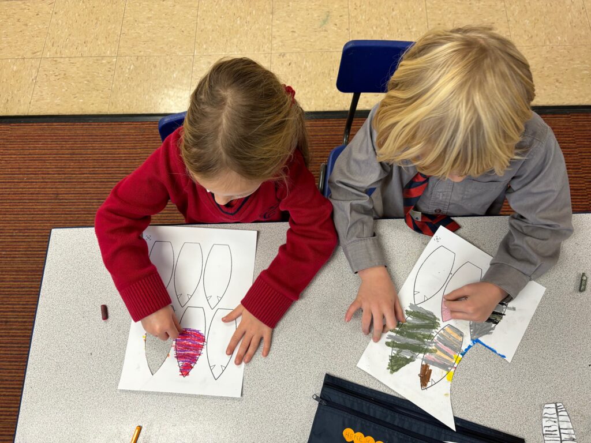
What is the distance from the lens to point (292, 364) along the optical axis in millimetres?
745

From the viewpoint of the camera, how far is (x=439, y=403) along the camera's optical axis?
0.71 meters

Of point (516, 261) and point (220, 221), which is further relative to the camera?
point (220, 221)

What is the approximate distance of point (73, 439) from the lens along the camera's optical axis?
704 mm

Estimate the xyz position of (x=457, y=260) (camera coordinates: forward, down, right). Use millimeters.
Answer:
(818, 76, 319)

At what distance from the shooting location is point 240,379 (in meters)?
0.73

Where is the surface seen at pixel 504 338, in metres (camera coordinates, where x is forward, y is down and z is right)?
(0.75, 0.21, 0.38)

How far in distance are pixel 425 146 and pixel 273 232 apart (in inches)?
14.4

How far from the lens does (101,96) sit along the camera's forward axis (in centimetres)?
177

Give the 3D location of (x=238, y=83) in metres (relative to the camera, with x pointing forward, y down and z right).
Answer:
(0.66, -0.22, -0.09)

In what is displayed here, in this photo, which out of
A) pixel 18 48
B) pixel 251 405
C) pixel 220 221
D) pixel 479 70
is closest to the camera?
pixel 479 70

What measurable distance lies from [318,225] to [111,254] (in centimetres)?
40

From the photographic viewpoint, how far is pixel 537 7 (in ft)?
6.09

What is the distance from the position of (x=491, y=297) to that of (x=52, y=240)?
86cm

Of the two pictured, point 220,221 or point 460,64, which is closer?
point 460,64

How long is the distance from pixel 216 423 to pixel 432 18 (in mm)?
1830

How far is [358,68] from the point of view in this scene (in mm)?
958

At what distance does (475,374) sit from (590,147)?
134 centimetres

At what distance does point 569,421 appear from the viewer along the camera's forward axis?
70 cm

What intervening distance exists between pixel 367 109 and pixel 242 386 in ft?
4.24

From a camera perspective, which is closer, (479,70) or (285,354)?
(479,70)

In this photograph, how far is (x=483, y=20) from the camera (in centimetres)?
181

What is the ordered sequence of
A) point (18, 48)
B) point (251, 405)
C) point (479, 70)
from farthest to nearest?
point (18, 48), point (251, 405), point (479, 70)
